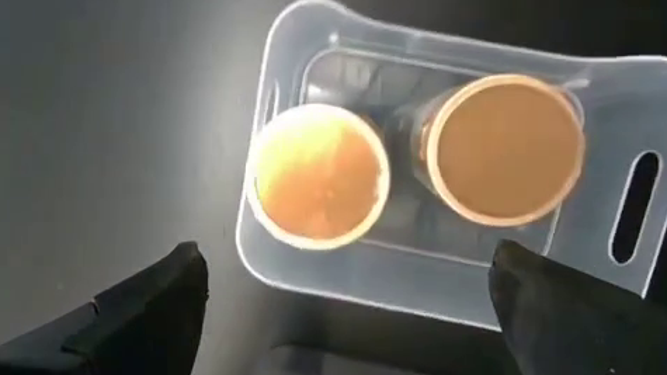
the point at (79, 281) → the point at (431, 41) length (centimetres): 28.2
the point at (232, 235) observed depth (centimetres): 30.4
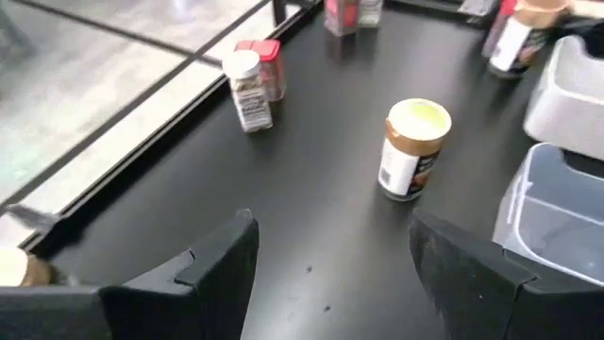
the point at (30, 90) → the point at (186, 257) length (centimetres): 290.5
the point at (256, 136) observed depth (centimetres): 47.2
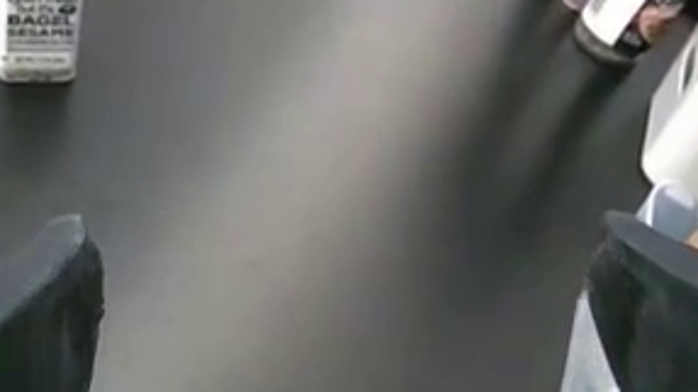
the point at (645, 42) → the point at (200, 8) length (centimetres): 34.0
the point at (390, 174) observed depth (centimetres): 47.0
